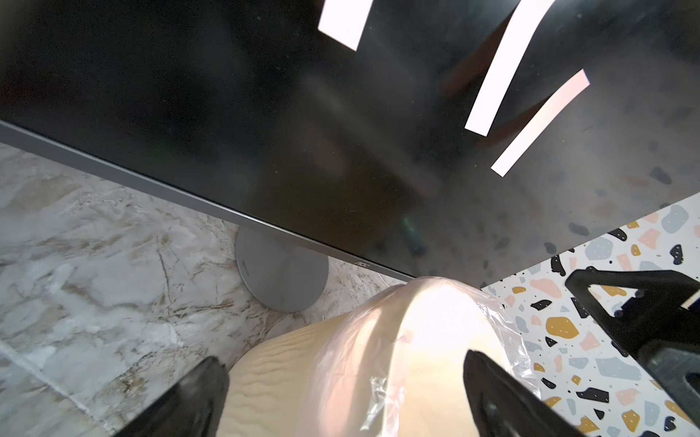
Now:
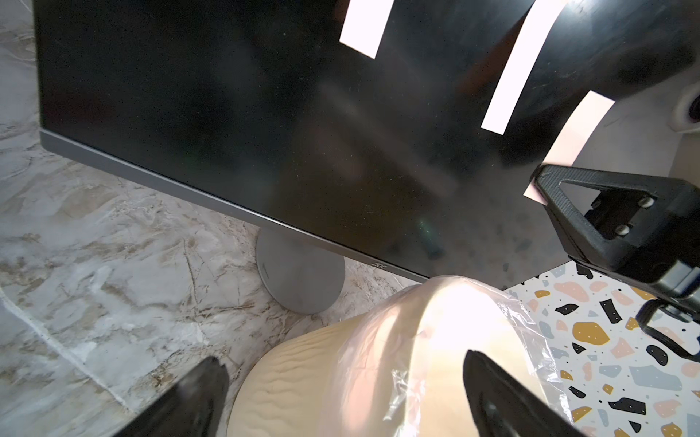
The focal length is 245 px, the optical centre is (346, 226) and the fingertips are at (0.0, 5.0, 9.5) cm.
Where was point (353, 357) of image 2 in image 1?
[332, 361]
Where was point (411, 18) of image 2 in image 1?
[396, 10]
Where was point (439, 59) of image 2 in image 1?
[424, 55]
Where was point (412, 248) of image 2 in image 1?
[395, 246]
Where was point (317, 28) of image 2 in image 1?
[294, 14]
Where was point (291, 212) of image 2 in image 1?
[271, 210]
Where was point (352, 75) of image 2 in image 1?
[334, 68]
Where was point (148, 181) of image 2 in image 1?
[114, 176]
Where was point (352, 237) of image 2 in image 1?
[334, 236]
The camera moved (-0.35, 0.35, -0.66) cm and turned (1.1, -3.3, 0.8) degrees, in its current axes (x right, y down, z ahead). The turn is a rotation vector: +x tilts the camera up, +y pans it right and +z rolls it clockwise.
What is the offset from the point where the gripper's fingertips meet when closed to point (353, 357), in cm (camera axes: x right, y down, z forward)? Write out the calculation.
Same point in image 1: (332, 361)
Lens distortion: small
With the camera's turn undone = (332, 361) rotated by (-1.1, 3.3, -0.8) degrees = (348, 367)
Disparity in y = 367 - 357 = 10 px
Pixels from centre = 367 - 226 = 141 px
Depth = (focal length * move down - pixels from centre * move ahead) / disparity = (245 * 0.35 - 141 * (-0.66)) / 10 = (85.75 - (-93.06)) / 10 = 178.81 / 10 = 17.9 cm
Right of the camera ~ 0.5 cm
Down from the camera ~ 8.9 cm
Offset = (right, down, depth) - fingertips = (0.5, 8.9, 17.9) - (0.0, 5.0, 9.5) = (0.5, 3.9, 8.4) cm
If I closed now, would that point be between the fingertips? no
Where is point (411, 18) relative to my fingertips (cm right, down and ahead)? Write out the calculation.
Same point in image 1: (396, 10)
Lens distortion: small
With the camera's turn undone = (396, 10) rotated by (-1.1, 3.3, -0.8) degrees = (407, 15)
Disparity in x = 407 - 411 = -4 px, too small to triangulate
Depth ~ 13.0 cm
Right of the camera ~ 3.5 cm
Down from the camera ~ -10.4 cm
Offset = (right, down, depth) - fingertips = (3.5, -10.4, 13.0) - (0.0, 5.0, 9.5) = (3.5, -15.4, 3.5) cm
If I closed now, would that point be between the fingertips? no
